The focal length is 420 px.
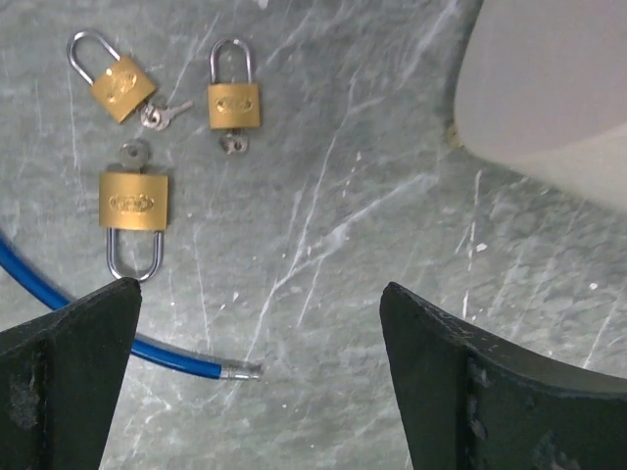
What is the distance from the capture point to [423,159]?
344 mm

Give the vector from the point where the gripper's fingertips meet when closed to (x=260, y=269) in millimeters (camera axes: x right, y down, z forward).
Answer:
(-23, 9, 181)

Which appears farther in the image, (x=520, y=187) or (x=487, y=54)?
(x=520, y=187)

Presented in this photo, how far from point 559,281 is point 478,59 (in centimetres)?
20.3

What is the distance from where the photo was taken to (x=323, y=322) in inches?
13.56

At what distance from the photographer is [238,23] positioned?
1.000 feet

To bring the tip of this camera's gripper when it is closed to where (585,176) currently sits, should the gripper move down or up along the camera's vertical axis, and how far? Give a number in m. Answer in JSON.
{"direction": "up", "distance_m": 0.046}

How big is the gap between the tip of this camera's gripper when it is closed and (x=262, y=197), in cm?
18.2

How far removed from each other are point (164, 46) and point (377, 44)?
15.9 cm

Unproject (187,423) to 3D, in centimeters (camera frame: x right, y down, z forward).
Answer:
(-10.2, 15.3, 33.3)

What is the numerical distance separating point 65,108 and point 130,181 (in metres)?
0.07

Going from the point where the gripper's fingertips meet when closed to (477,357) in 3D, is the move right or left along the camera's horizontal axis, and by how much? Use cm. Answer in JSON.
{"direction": "right", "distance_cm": 5.1}

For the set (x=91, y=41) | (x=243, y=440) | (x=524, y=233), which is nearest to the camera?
(x=91, y=41)

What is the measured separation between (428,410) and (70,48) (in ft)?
1.05

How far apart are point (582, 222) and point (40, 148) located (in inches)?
17.20

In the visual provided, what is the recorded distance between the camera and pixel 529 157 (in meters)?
0.22

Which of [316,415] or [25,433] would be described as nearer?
[25,433]

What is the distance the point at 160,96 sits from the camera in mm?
300

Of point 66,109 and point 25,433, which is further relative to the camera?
point 66,109

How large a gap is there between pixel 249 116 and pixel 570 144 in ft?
0.65

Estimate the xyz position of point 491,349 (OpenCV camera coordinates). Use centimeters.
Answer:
(3.7, 2.4, 9.1)

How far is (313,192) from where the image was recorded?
1.084 ft

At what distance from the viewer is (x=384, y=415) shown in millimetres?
365

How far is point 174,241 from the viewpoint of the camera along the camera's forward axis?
31.4 cm

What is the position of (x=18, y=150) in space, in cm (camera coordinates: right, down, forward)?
(-21.3, -6.1, 28.5)

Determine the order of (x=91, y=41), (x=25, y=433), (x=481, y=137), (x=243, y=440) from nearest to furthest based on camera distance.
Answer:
(x=25, y=433)
(x=481, y=137)
(x=91, y=41)
(x=243, y=440)

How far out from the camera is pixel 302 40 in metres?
0.32
